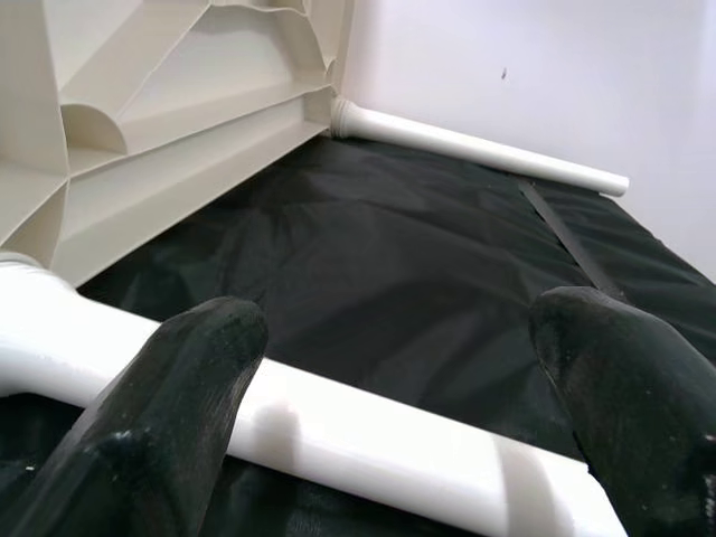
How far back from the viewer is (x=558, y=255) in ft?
1.11

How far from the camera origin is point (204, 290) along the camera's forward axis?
21.4cm

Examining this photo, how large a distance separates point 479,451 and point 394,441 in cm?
2.6

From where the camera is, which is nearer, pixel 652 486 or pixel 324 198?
pixel 652 486

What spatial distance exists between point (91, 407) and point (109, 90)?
0.557 ft

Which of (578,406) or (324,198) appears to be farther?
(324,198)

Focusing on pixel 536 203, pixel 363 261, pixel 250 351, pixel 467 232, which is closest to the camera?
pixel 250 351

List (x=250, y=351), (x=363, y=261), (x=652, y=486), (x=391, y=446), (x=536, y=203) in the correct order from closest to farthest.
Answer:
(x=652, y=486), (x=250, y=351), (x=391, y=446), (x=363, y=261), (x=536, y=203)

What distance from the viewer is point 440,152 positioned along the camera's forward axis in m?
0.57

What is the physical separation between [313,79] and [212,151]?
0.19 meters

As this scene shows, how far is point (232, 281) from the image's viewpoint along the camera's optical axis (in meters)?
0.23

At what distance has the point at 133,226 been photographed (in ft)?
0.80

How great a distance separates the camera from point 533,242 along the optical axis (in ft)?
1.17

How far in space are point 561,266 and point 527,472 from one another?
21.5 cm

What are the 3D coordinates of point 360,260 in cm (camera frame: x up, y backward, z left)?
(-0.3, -27.3, -0.1)

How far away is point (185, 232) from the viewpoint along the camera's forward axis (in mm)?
264

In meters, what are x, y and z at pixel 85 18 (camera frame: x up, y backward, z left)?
(0.098, -0.188, 0.115)

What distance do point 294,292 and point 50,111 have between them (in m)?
0.12

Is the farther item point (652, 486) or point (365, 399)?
point (365, 399)

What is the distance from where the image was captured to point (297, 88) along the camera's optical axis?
17.23 inches

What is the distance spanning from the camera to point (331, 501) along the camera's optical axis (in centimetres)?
13.4

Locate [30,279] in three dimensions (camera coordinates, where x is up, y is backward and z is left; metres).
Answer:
(-0.008, -0.144, 0.106)
